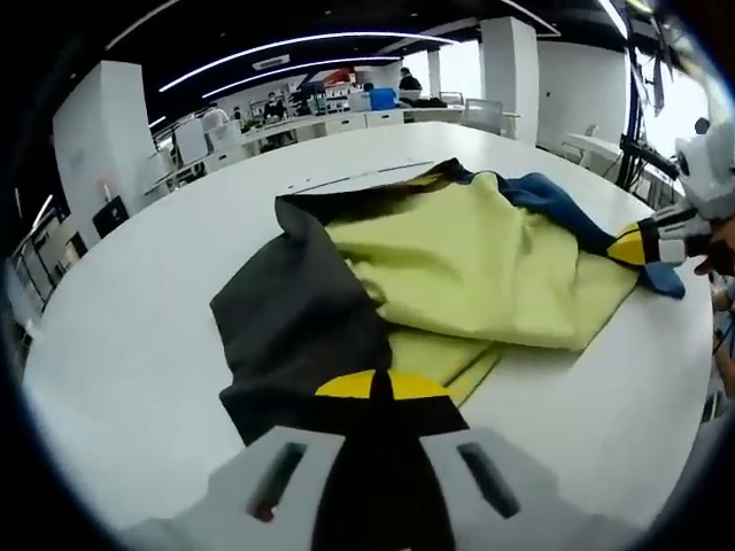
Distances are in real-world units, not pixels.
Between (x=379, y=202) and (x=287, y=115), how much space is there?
18.072ft

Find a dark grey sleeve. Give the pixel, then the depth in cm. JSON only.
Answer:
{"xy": [300, 321], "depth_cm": 14.0}

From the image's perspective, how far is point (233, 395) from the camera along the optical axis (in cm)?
11.0

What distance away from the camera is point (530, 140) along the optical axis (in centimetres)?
330.6

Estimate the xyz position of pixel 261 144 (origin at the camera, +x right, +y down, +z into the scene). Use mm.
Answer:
(-2119, -2310, 3593)

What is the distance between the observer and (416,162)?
0.421m

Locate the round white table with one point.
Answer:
(126, 343)

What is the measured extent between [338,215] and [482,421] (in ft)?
0.765

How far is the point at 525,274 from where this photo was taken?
162 mm

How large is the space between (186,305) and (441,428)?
246 millimetres

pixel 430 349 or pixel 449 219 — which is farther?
pixel 449 219

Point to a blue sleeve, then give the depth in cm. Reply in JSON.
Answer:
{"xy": [551, 201], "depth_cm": 20.0}

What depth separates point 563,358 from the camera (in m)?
0.115

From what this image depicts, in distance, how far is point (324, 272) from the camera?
0.527 ft

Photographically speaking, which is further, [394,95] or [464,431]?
[394,95]

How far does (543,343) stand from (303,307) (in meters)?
0.148

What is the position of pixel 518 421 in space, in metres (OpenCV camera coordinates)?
(0.074, 0.079, 0.094)

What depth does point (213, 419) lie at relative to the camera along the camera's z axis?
0.105m

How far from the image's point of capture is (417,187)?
11.52 inches

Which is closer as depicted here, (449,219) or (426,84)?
(449,219)
